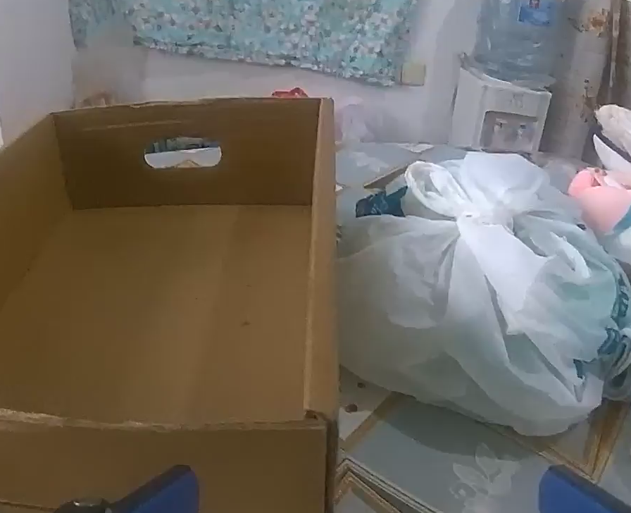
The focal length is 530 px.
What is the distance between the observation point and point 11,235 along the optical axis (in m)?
0.407

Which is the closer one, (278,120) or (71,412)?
(71,412)

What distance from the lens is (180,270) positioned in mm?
434

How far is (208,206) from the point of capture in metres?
0.527

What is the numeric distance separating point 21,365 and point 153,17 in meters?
1.676

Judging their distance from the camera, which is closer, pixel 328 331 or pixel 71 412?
pixel 328 331

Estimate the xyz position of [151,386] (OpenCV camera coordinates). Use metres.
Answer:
(-0.109, 0.082, 0.328)

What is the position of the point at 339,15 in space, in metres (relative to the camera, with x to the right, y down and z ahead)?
(0.063, -0.851, 1.722)

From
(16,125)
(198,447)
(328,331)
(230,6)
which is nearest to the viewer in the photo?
(198,447)

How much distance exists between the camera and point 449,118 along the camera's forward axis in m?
1.917

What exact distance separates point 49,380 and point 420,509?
260mm

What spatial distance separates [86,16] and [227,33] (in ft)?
1.759

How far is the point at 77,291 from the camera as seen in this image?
41.2 centimetres

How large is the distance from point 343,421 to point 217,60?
1.750 m

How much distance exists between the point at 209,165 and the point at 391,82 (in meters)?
1.477

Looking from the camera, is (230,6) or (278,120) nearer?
(278,120)

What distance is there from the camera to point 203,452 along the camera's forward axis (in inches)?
6.71

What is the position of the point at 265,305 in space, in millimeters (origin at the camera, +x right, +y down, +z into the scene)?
(-38, 36, 396)

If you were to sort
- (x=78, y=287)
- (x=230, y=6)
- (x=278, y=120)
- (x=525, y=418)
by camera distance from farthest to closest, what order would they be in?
(x=230, y=6), (x=278, y=120), (x=78, y=287), (x=525, y=418)

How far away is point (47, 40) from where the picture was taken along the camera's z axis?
152.5cm

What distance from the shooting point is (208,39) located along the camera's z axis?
174.7 centimetres

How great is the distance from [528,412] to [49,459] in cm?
24.4

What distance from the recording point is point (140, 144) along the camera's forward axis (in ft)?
1.644
